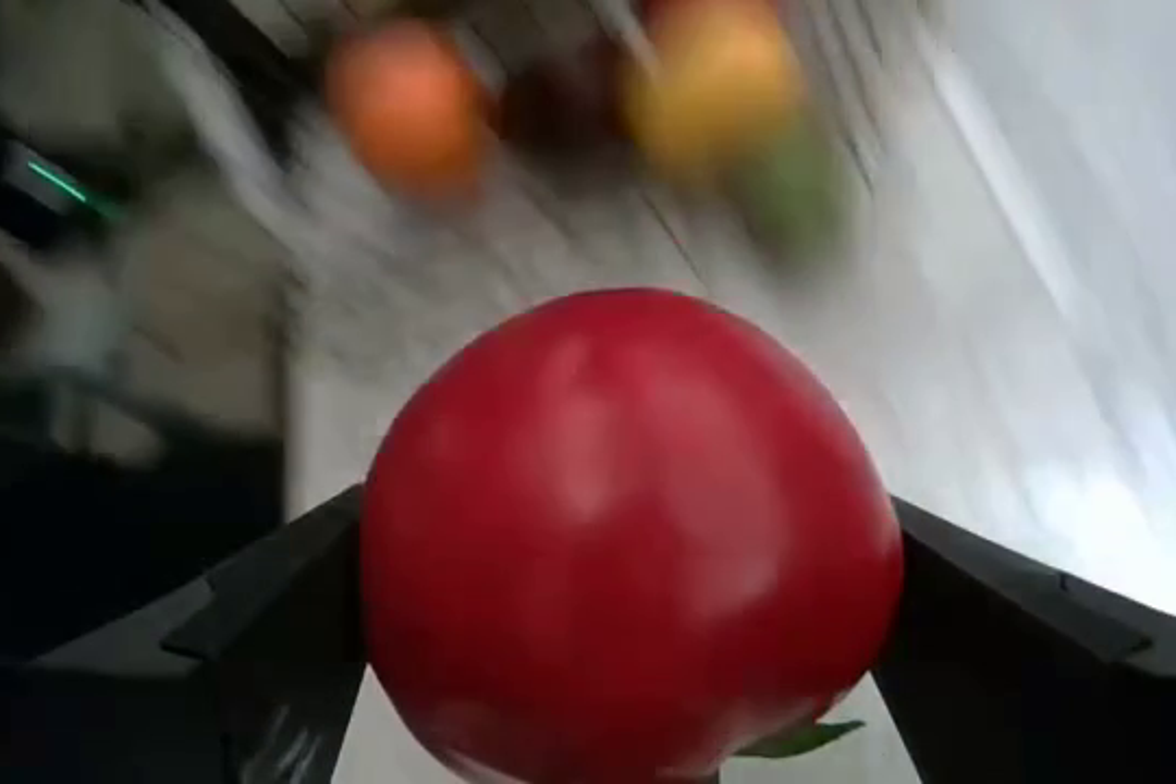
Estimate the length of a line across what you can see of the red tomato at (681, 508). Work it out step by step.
Physical size ≈ 6.3 cm
Edges: (374, 672), (847, 420)
Apparent size = sqrt((847 - 374)^2 + (672 - 420)^2) = 536 px
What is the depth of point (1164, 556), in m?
0.214
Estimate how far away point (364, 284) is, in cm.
40.6
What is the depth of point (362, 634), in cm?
8.9
